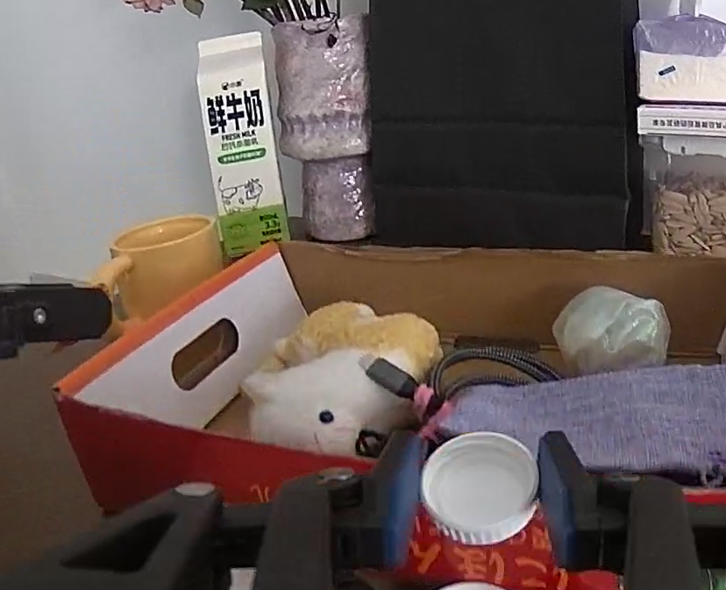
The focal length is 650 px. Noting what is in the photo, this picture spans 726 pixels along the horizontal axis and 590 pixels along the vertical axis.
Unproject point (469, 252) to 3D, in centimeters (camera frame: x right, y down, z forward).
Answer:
(6.8, -2.7, 41.4)

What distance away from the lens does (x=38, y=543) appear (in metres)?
0.292

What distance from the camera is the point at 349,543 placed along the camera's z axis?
91mm

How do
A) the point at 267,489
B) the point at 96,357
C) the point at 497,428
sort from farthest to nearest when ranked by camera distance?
the point at 96,357 > the point at 497,428 > the point at 267,489

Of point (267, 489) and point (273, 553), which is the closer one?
point (273, 553)

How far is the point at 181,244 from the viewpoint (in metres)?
0.502

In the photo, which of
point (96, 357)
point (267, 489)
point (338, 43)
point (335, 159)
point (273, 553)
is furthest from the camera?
point (335, 159)

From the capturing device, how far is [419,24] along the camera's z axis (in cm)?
57.5

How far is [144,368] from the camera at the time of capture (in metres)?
0.344

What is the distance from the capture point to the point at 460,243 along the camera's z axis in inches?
24.57

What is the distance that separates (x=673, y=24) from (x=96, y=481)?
0.498 m

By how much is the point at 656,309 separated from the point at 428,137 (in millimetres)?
339

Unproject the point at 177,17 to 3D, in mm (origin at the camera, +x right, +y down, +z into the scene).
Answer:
(-279, -391, 854)

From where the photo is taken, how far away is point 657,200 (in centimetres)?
51.0

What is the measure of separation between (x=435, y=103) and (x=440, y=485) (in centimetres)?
51.9

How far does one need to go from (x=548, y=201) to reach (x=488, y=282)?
18.4cm

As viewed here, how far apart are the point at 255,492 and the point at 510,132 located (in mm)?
421

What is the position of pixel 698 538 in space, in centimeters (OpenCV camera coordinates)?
(4.7, 3.6, 8.0)

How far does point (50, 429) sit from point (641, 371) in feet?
1.215

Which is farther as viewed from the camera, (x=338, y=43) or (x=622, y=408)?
(x=338, y=43)

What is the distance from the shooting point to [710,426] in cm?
24.7

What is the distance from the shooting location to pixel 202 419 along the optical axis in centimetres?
37.3

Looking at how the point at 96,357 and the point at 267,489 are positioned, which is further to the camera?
the point at 96,357
